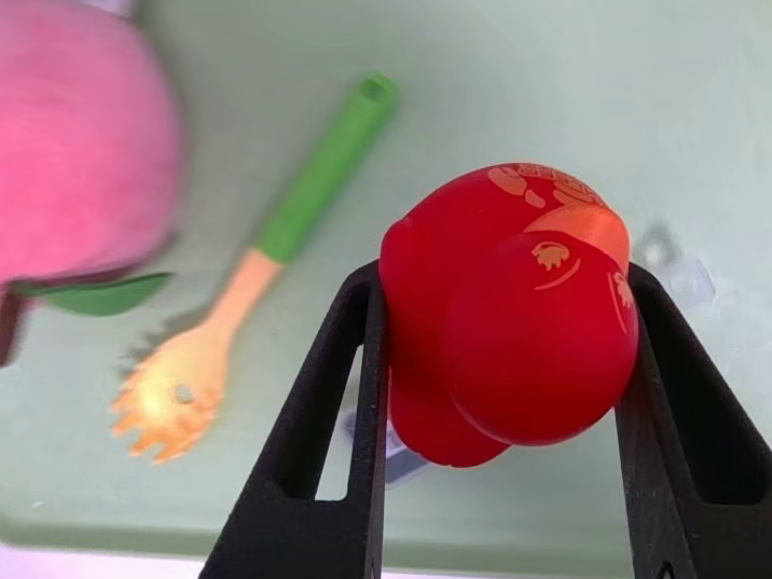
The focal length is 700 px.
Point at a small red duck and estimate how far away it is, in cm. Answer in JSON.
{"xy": [509, 314], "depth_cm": 8.9}
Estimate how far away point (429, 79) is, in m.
0.25
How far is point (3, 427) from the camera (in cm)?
31.1
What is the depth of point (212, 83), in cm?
26.1
